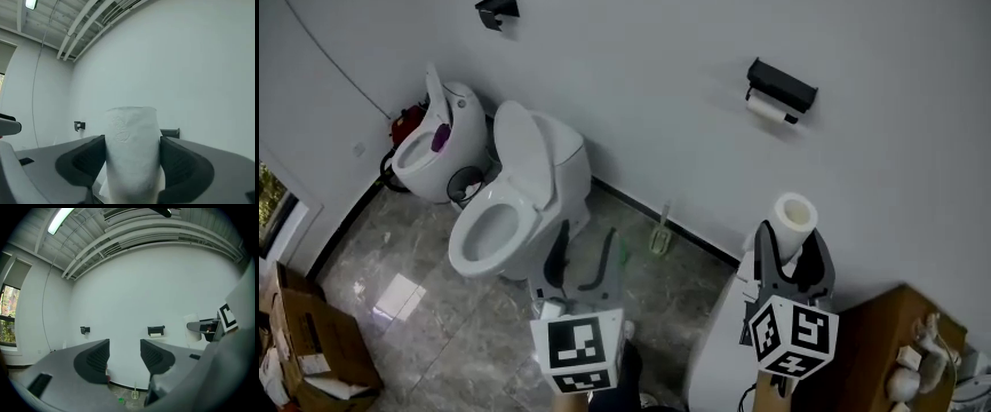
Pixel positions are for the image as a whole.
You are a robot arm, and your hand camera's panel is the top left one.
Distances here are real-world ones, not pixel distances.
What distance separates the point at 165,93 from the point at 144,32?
67.1 centimetres

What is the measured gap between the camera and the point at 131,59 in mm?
795

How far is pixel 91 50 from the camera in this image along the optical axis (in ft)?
5.132

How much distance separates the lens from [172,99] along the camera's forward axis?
511 millimetres

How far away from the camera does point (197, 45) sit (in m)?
0.422

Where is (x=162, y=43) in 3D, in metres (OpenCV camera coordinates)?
(0.274, -0.469, 0.600)

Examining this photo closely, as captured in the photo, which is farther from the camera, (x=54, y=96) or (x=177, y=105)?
(x=54, y=96)

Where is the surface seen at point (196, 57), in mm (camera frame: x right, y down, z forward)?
(428, -275, 429)

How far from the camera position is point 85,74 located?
1.511 m

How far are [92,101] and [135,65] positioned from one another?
739 mm

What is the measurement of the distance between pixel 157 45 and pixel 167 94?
426 mm

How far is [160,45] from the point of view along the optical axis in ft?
2.002

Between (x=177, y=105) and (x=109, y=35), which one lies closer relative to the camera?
(x=177, y=105)

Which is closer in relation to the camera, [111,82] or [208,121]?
[208,121]

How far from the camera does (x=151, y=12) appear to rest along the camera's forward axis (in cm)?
71.5

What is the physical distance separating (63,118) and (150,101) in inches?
84.23

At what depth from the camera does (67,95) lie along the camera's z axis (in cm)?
205.2

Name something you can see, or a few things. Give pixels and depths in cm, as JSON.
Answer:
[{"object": "new toilet paper roll", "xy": [132, 160], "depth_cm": 7.8}]
